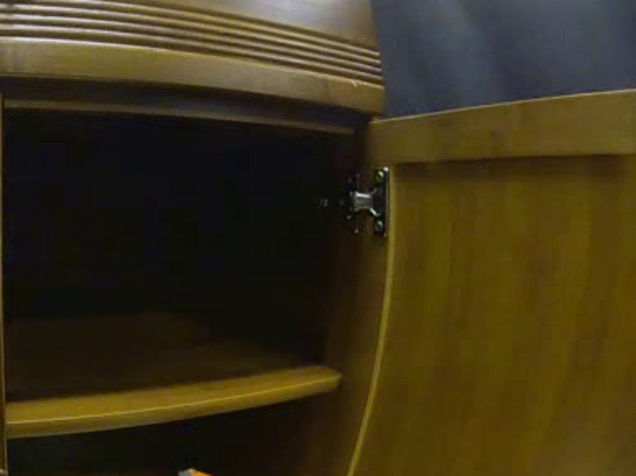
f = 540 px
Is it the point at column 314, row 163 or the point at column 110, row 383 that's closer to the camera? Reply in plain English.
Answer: Between the point at column 314, row 163 and the point at column 110, row 383, the lens is nearest to the point at column 110, row 383.
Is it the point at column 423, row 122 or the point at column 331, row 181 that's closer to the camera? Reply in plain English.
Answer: Between the point at column 423, row 122 and the point at column 331, row 181, the lens is nearest to the point at column 423, row 122.
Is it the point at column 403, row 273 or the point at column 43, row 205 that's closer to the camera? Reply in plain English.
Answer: Between the point at column 403, row 273 and the point at column 43, row 205, the lens is nearest to the point at column 403, row 273.
